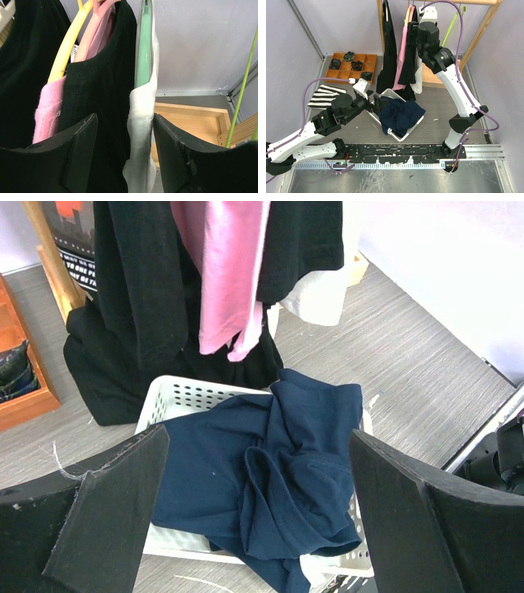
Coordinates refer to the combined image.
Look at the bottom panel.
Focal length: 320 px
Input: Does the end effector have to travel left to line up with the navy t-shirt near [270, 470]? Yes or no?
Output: no
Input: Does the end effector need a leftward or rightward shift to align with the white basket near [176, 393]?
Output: The answer is left.
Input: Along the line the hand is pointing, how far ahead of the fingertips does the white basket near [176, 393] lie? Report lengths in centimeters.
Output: Roughly 20.4 centimeters.
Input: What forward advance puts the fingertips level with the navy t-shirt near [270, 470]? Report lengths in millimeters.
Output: Approx. 81 millimeters.
